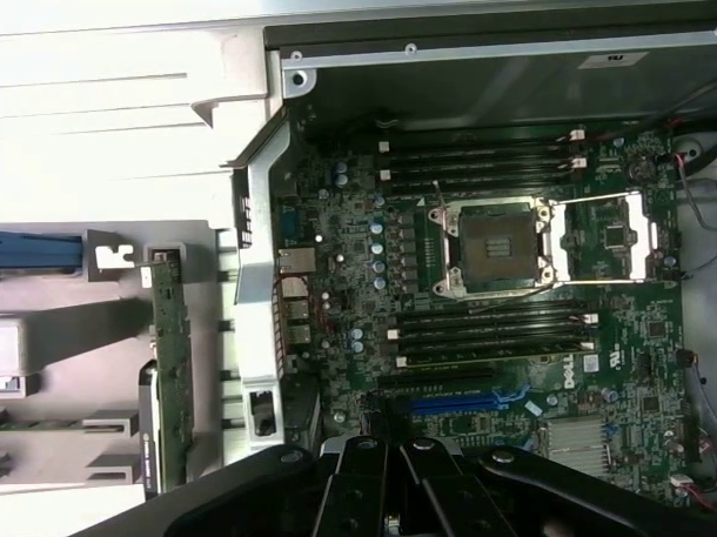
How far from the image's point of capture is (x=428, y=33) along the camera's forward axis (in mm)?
201

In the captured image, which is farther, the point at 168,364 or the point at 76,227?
the point at 76,227

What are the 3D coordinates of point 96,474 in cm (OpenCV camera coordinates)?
(-19.6, 15.4, 34.1)

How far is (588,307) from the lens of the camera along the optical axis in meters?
0.35

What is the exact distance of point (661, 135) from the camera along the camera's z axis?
0.35 m

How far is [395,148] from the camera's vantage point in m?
0.34

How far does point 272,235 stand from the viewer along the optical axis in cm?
21.6

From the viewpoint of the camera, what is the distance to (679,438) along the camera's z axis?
14.04 inches

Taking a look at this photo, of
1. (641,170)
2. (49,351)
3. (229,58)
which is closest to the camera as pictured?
(229,58)

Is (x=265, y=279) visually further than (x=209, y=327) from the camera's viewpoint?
No

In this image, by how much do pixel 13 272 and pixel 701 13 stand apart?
14.75 inches

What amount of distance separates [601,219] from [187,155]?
0.33 m

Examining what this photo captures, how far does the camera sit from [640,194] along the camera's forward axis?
30.3cm

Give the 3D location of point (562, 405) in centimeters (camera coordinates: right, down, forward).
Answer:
(15.8, 10.6, 35.4)

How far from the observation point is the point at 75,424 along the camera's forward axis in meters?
0.35

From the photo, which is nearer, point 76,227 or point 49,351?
point 49,351

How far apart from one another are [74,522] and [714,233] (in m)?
0.56

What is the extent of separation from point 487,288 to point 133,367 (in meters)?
0.28

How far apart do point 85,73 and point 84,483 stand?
0.33 metres

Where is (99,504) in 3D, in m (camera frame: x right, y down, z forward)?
(-0.211, 0.193, 0.371)

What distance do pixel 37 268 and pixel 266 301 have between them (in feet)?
0.58

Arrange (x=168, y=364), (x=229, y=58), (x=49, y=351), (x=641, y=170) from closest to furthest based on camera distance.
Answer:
(x=229, y=58) → (x=49, y=351) → (x=168, y=364) → (x=641, y=170)

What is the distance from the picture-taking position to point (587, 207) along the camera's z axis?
351mm
